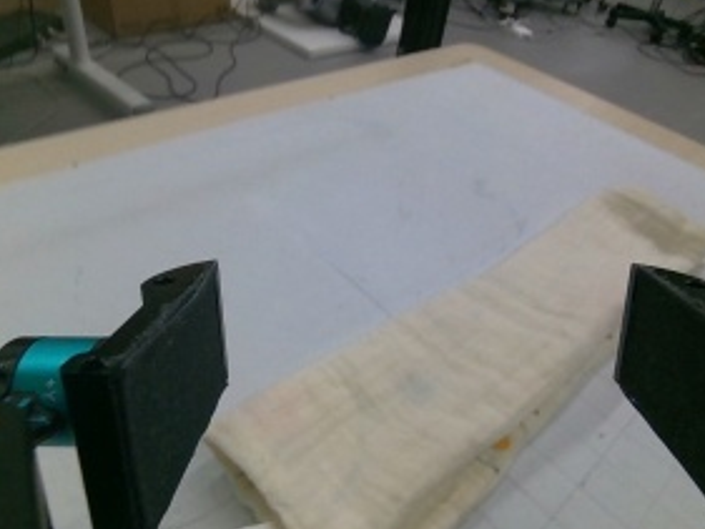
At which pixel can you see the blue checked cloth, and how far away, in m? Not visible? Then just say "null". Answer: null
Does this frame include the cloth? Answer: Yes.
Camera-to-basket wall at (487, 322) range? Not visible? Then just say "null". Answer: null
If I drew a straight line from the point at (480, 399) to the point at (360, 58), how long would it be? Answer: 2.18 m.
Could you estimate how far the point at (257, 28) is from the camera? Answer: 2.37 m.
